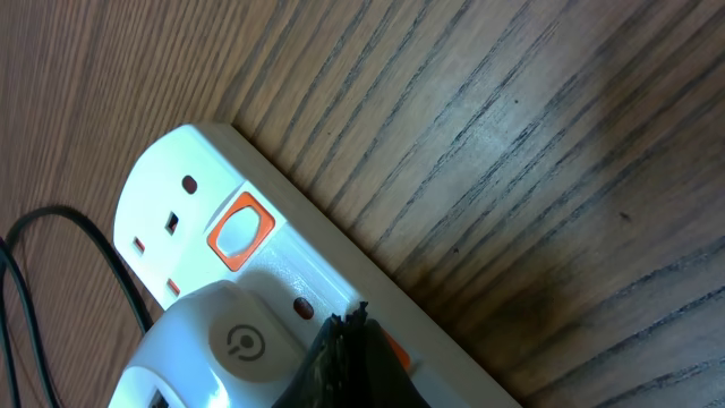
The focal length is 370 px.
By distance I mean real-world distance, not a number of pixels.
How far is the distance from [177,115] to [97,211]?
0.089 m

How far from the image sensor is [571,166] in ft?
0.285

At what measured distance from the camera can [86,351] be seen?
0.235m

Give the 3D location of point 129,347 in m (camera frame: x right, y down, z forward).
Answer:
(-0.131, 0.082, 0.207)

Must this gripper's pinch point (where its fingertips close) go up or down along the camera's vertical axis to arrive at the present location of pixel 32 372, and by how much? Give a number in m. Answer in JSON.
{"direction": "down", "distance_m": 0.099}

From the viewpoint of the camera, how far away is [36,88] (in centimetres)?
20.2

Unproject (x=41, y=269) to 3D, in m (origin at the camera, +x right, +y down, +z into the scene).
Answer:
(-0.213, 0.045, 0.244)

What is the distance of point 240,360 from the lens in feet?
0.272

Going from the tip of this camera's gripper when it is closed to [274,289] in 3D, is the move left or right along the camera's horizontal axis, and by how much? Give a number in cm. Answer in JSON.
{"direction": "left", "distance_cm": 2.4}

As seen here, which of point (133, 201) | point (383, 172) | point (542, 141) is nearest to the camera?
point (542, 141)

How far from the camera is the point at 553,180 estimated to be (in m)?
0.089

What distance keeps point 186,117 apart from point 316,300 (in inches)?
3.78

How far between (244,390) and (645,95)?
0.350 ft

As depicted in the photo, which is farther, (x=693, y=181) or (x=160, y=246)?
(x=160, y=246)

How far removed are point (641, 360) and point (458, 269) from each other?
4.7 centimetres

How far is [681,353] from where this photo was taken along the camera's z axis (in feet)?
0.274

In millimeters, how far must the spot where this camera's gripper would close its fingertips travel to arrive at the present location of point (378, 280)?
20

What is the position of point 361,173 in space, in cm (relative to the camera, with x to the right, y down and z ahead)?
(0.1, -0.9, 11.4)

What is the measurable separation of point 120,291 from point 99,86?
4.25 inches

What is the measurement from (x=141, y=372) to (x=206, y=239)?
4.1 centimetres

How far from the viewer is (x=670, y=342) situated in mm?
84

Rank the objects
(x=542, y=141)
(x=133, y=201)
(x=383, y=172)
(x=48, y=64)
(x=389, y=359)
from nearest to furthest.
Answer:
(x=389, y=359) < (x=542, y=141) < (x=383, y=172) < (x=133, y=201) < (x=48, y=64)

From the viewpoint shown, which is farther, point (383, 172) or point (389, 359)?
point (383, 172)

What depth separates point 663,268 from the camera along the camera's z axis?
0.270 feet

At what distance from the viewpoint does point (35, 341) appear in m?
0.267

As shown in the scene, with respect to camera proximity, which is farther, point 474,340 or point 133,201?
point 133,201

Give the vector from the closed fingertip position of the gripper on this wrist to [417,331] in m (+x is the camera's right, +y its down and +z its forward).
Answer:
(0.016, 0.001, 0.007)
